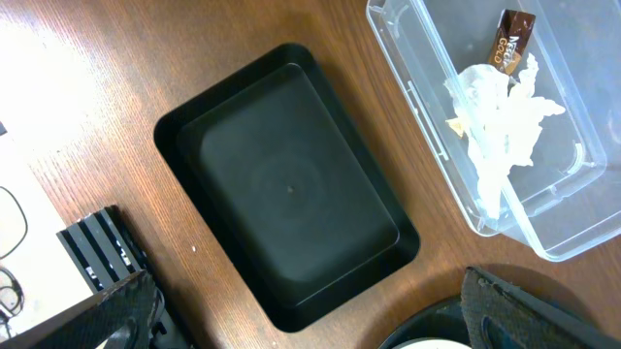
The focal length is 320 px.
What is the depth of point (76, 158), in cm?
34.8
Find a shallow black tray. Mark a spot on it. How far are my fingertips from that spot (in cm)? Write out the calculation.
Where the fingertips would meet: at (308, 286), depth ≈ 9.5 cm
Shallow black tray: at (264, 150), depth ≈ 36.3 cm
Ahead = object depth - fingertip depth = 36.3 - 9.5 = 26.8 cm
Right of the fingertips ≈ -5.3 cm
Down from the fingertips ≈ -6.2 cm
Distance = √(ahead² + right² + down²) = √(26.8² + (-5.3)² + (-6.2)²) = 28.0 cm
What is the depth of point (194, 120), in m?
0.356
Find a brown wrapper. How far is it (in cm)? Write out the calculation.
Position in the image: (516, 23)
Opposite edges: (495, 37), (525, 46)
Size in the image = √((525 - 495)² + (46 - 37)²) = 31 px
Actual size ≈ 3.4 cm
Depth = focal length × actual size / size in the image = 320 × 3.4 / 31 = 35.1 cm
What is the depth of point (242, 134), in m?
0.360
